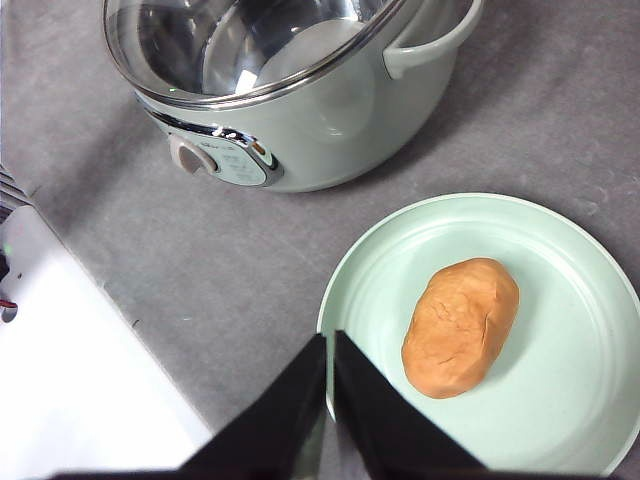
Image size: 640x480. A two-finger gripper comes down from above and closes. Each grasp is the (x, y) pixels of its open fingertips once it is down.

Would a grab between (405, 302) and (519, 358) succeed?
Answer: Yes

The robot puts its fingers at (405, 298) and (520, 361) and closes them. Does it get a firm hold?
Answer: Yes

